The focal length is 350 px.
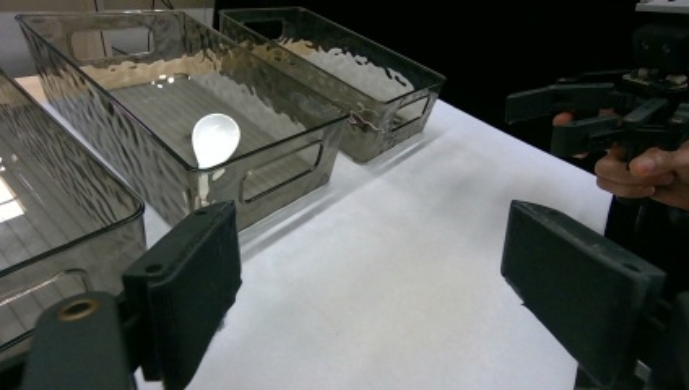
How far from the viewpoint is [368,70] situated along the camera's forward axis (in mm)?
506

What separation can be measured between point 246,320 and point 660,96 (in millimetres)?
334

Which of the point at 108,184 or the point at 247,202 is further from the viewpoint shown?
the point at 247,202

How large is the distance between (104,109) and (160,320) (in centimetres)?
25.2

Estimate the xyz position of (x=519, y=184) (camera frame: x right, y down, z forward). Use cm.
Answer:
(21.8, -1.4, 43.9)

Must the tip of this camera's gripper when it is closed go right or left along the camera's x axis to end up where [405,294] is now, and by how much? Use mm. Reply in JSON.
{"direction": "right", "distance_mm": 37}

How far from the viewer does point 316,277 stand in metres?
0.26

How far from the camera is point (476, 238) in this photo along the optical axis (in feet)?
1.12

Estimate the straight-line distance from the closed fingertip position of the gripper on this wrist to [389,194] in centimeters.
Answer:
24.9

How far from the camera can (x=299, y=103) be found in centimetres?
34.1

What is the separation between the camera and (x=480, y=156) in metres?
0.47

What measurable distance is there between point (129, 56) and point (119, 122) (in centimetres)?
18.5

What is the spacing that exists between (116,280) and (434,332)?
0.665 feet

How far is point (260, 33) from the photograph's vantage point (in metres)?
0.52

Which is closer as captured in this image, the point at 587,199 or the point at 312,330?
the point at 312,330

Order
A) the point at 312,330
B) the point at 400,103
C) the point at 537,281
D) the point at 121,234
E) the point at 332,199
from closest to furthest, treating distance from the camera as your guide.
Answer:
1. the point at 537,281
2. the point at 121,234
3. the point at 312,330
4. the point at 332,199
5. the point at 400,103

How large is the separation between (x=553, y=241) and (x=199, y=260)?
75mm

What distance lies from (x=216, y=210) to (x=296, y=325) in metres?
0.16

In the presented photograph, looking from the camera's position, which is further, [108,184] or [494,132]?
[494,132]

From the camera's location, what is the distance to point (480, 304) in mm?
279

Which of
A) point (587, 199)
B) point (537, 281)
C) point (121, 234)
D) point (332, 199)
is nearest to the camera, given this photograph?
point (537, 281)

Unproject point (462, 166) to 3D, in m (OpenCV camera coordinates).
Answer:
(0.147, -0.036, 0.439)

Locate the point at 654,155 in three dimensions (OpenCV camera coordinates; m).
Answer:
(0.223, -0.029, 0.252)

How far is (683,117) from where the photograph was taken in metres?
0.23

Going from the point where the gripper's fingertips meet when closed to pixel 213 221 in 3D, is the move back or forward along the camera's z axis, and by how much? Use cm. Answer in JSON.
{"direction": "back", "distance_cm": 2.6}

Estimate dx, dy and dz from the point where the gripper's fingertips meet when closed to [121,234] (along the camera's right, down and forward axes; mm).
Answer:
(-118, 12, 56)

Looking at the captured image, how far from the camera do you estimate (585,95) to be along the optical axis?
0.970ft
